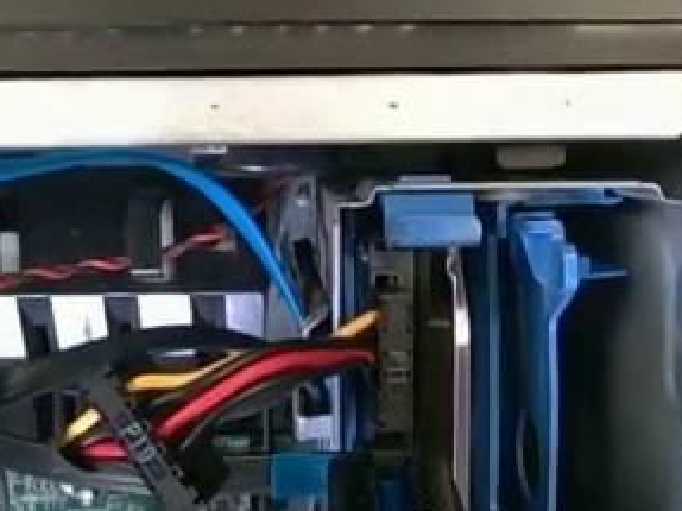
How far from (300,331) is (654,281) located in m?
0.081

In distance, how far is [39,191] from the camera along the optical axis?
8.33 inches

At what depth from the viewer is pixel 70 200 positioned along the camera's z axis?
21.2cm

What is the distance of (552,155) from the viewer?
0.158 m

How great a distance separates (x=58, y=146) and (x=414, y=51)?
5.9 centimetres

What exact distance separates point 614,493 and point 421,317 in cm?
8.3

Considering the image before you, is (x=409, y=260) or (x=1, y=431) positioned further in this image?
(x=1, y=431)

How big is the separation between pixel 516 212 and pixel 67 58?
97 millimetres

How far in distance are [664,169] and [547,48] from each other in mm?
36

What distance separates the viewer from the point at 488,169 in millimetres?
168

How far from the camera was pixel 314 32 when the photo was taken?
147mm

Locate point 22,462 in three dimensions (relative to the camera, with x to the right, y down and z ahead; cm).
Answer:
(-7.9, 5.2, 23.2)

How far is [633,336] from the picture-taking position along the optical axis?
213 mm

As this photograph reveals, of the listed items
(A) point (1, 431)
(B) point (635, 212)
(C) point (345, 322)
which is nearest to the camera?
(C) point (345, 322)

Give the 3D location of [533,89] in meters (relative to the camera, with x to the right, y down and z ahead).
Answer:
(0.031, -0.027, 0.150)

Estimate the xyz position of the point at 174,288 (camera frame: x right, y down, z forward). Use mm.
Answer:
(-39, 8, 219)

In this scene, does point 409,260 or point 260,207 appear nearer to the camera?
point 409,260

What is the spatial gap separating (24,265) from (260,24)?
0.320 feet

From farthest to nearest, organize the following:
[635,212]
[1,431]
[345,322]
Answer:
[1,431]
[635,212]
[345,322]

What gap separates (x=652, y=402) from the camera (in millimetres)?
206

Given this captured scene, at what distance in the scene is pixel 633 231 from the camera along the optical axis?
0.208 meters

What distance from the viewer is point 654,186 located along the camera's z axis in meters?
0.168
